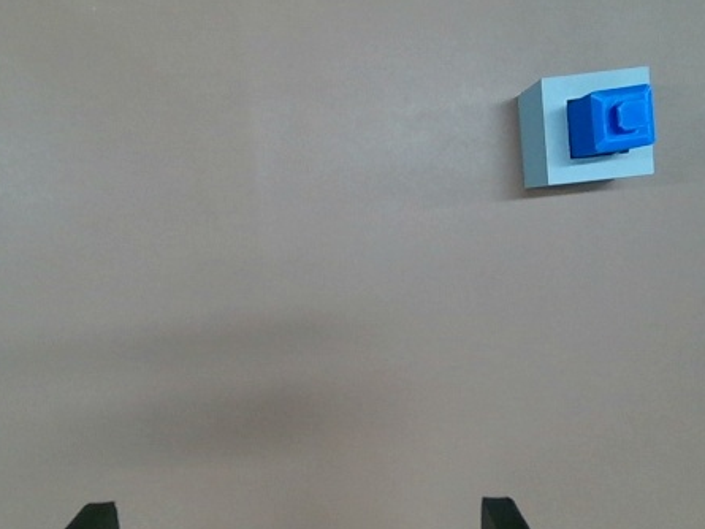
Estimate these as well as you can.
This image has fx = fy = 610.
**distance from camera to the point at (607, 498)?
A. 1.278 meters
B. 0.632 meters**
B.

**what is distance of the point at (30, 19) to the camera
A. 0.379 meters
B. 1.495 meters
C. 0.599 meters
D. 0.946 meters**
C.

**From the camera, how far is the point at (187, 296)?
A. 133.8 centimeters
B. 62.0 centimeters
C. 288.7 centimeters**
B.

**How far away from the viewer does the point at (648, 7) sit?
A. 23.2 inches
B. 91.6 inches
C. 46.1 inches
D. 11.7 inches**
A.

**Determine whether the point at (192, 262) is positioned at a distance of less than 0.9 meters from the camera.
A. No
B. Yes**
B.

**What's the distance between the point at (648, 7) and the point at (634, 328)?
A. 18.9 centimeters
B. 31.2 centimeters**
B.

